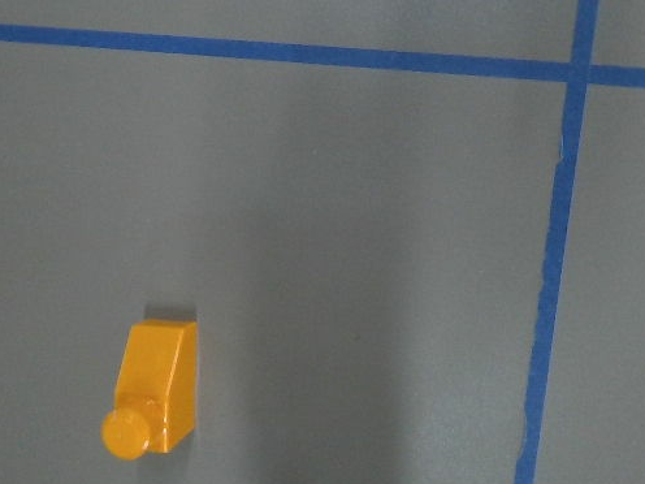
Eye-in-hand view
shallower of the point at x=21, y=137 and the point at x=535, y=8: the point at x=535, y=8
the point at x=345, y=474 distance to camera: 34.6 centimeters
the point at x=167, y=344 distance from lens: 33.5 centimeters
